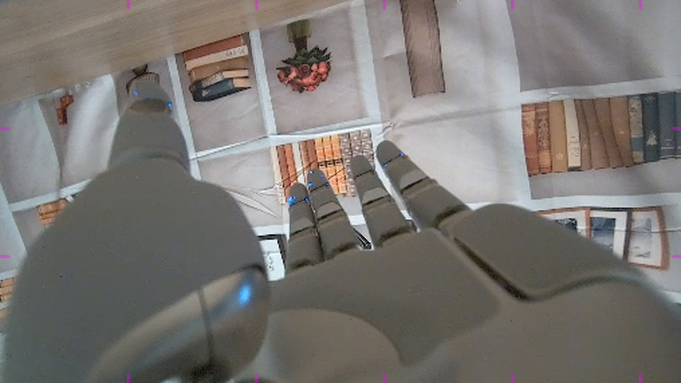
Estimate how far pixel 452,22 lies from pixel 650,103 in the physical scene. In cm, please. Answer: 31.8 cm
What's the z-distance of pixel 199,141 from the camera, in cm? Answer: 55.1 cm
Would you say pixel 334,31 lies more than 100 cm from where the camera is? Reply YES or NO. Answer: NO
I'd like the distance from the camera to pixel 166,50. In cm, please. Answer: 49.5 cm
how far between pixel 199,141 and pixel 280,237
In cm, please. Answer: 23.6 cm
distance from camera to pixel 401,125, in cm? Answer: 51.3 cm
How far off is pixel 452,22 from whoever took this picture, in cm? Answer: 50.3 cm
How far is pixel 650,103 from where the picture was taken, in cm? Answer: 51.3 cm
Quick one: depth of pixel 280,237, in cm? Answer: 57.2 cm
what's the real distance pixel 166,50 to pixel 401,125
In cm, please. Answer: 43.3 cm
